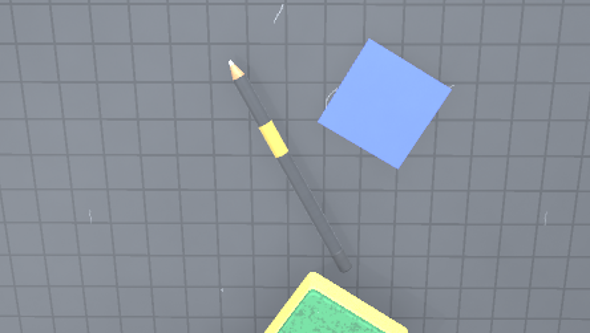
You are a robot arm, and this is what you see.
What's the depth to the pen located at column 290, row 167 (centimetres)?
36.6
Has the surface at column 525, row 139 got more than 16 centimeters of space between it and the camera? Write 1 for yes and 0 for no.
1
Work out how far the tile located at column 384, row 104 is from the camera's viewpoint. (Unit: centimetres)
36.0
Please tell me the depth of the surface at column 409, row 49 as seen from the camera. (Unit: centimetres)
35.2
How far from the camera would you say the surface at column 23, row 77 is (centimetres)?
36.3
